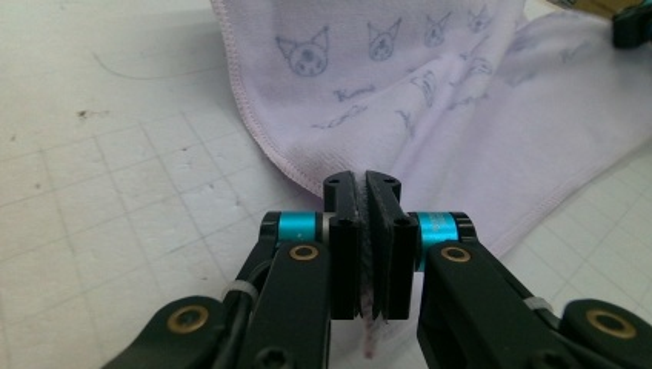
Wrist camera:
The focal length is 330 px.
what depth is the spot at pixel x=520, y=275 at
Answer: 14.1 centimeters
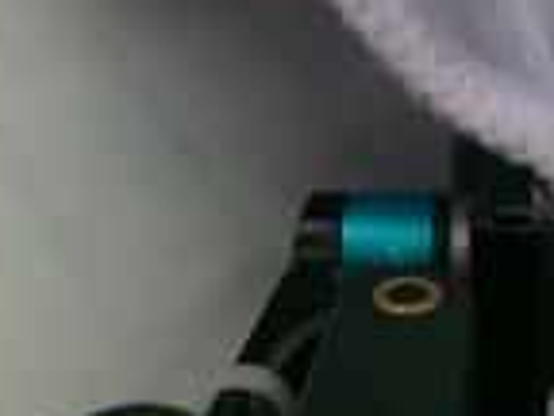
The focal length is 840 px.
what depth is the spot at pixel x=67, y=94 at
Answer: 12.3 centimeters
